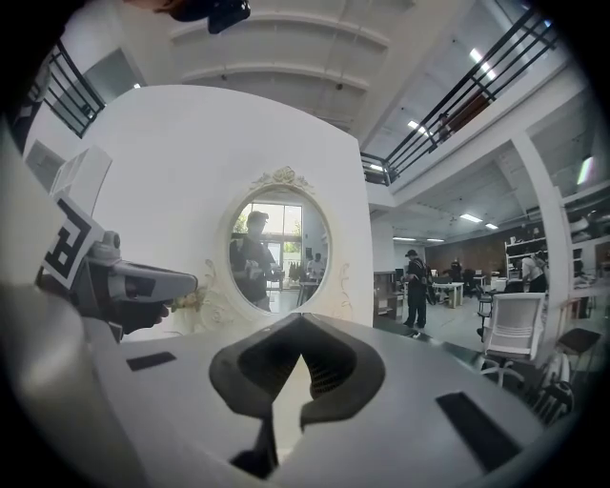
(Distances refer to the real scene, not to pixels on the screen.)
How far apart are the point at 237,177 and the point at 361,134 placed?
186.88 inches

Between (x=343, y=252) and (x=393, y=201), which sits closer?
(x=343, y=252)

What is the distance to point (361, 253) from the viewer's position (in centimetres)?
69.4

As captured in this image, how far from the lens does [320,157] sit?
0.75 meters

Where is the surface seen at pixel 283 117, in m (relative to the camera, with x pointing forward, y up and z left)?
(0.772, 0.822, 0.139)

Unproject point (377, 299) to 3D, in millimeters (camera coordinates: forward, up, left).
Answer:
(3556, -1602, -2024)

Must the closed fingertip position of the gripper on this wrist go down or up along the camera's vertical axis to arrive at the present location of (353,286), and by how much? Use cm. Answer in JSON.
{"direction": "down", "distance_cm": 15.5}

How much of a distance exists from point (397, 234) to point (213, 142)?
5074 millimetres

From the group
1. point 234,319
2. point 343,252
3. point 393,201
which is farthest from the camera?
point 393,201

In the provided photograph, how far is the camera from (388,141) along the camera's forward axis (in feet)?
11.54

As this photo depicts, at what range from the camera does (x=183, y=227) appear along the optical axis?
0.53 m

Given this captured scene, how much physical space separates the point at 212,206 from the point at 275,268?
40.3cm

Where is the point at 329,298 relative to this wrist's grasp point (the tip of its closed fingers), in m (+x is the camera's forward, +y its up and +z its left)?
(0.484, -0.193, -0.114)

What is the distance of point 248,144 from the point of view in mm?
668

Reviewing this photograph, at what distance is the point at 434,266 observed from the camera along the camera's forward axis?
12.999ft

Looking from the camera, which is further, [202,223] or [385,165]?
[385,165]

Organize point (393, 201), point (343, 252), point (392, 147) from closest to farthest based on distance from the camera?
point (343, 252), point (393, 201), point (392, 147)

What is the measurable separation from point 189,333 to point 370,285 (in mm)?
890

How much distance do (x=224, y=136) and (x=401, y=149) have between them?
366.5cm

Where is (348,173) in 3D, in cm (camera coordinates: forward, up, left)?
(77.4, 39.6, -25.6)

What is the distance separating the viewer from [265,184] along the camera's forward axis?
62.5cm

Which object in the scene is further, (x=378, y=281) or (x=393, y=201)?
(x=378, y=281)

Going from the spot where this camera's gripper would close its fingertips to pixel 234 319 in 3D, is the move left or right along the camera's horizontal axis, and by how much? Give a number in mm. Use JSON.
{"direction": "left", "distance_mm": 280}

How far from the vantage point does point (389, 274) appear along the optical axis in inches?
146.57

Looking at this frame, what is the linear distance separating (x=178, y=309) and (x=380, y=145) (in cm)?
547.8

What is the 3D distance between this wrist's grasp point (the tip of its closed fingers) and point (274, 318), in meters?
0.53

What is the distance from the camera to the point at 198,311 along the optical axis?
0.49 meters
